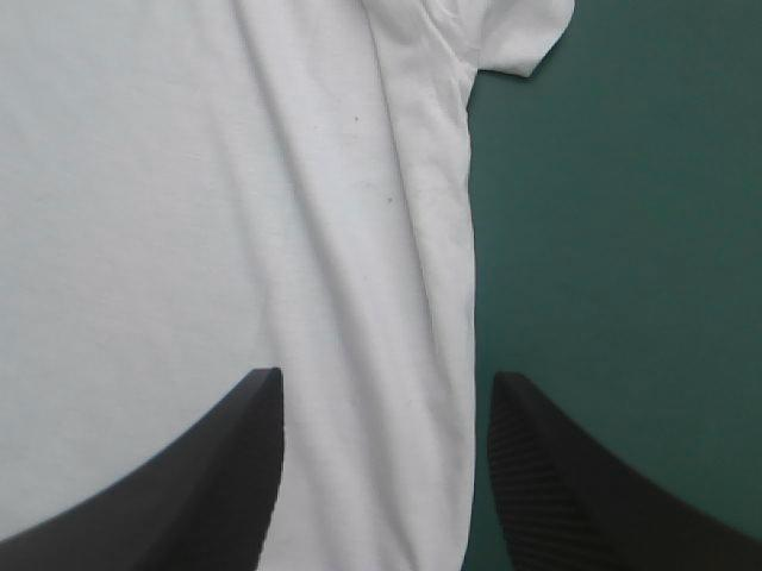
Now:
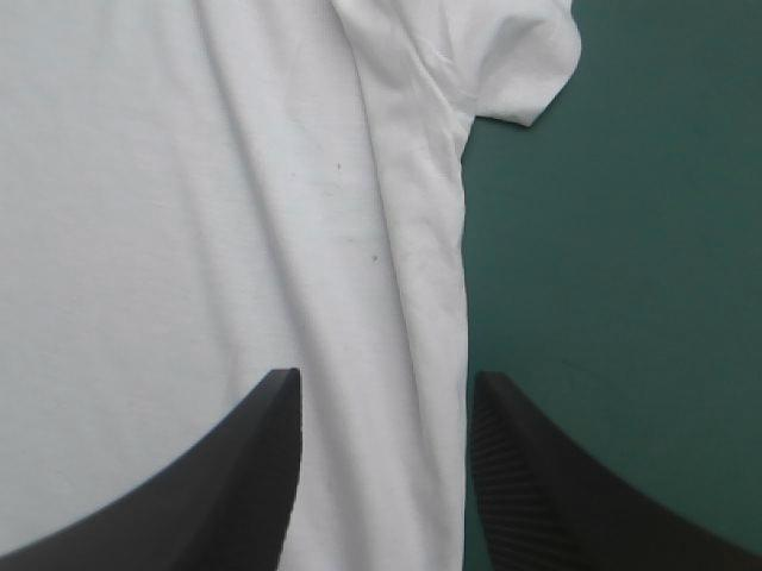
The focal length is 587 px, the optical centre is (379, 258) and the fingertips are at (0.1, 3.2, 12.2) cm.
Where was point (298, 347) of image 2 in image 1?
[322, 281]
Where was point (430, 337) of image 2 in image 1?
[440, 264]
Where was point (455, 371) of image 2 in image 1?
[463, 295]
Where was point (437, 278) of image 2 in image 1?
[446, 213]
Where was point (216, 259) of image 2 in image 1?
[248, 205]
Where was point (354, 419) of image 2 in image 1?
[373, 339]
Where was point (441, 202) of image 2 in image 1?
[449, 144]
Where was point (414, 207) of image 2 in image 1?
[425, 150]
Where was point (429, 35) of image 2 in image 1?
out of view
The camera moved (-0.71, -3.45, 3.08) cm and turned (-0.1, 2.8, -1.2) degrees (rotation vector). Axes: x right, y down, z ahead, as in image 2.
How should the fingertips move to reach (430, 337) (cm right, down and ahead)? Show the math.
Match in image 1: (440, 264)
Lens distortion: small
Corrected for the turn = (440, 264) rotated by (0.1, -2.8, 1.2) degrees = (411, 264)
Shift in y = 264 - 337 = -73 px
Pixels from centre = 264 - 258 = 6 px
Depth = (focal length * move down - pixels from centre * move ahead) / shift = (587 * (-3.45) - 6 * 3.08) / (-73) = (-2025.15 - 18.48) / (-73) = -2043.63 / (-73) = 28.0 cm
Right of the camera = (x - centre x) * depth / focal length = (430 - 379) * 28.0 / 587 = 2.4 cm
Down from the camera = (y - centre y) * depth / focal length = (337 - 258) * 28.0 / 587 = 3.8 cm
Offset = (right, down, depth) - fingertips = (2.4, 3.8, 28.0) - (0.1, 3.2, 12.2) = (2.3, 0.6, 15.8) cm
Between the fingers? no
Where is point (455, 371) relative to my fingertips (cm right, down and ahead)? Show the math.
Match in image 1: (463, 295)
Lens distortion: small
Corrected for the turn = (463, 295) rotated by (0.1, -2.8, 1.2) degrees = (433, 295)
Shift in y = 295 - 371 = -76 px
Pixels from centre = 295 - 258 = 37 px
Depth = (focal length * move down - pixels from centre * move ahead) / shift = (587 * (-3.45) - 37 * 3.08) / (-76) = (-2025.15 - 113.96) / (-76) = -2139.11 / (-76) = 28.1 cm
Right of the camera = (x - centre x) * depth / focal length = (455 - 379) * 28.1 / 587 = 3.6 cm
Down from the camera = (y - centre y) * depth / focal length = (371 - 258) * 28.1 / 587 = 5.4 cm
Offset = (right, down, depth) - fingertips = (3.6, 5.4, 28.1) - (0.1, 3.2, 12.2) = (3.5, 2.2, 15.9) cm
Between the fingers? no
